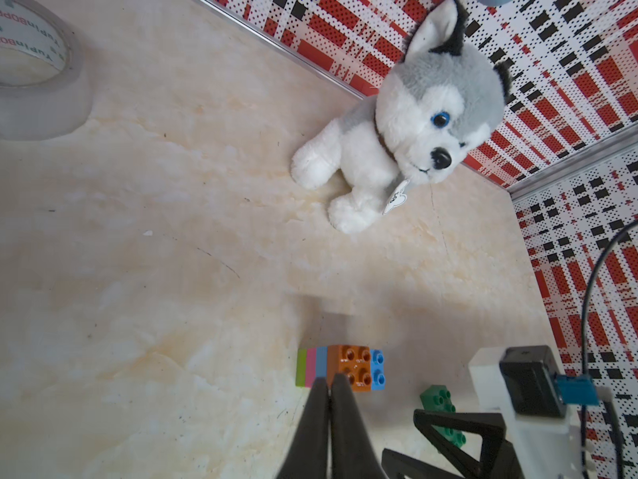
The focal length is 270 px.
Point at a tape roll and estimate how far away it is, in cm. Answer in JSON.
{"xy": [41, 110], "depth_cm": 19.9}
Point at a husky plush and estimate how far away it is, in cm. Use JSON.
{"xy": [397, 143], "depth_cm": 25.7}
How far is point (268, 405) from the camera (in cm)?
24.4
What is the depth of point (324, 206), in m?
0.360
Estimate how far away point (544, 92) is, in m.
0.546
